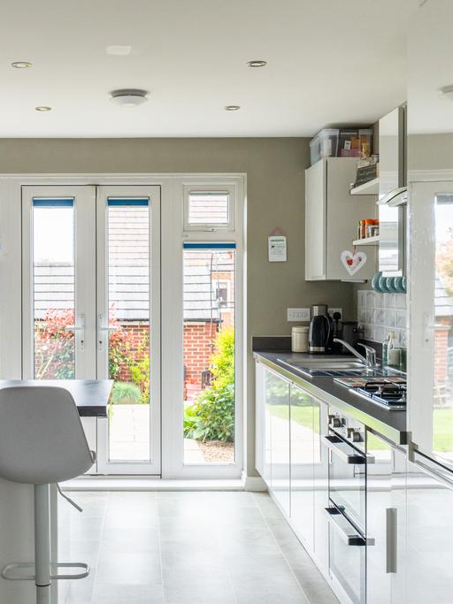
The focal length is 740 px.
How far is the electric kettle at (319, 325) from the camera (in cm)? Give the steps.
Opposite edges: (321, 304), (320, 353)
Physical size ~ 32.3 cm
Size in the image = sqrt((321 - 320)**2 + (353 - 304)**2) = 49 px
Depth = focal length * physical size / size in the image = 740 * 32.3 / 49 = 487.8 cm
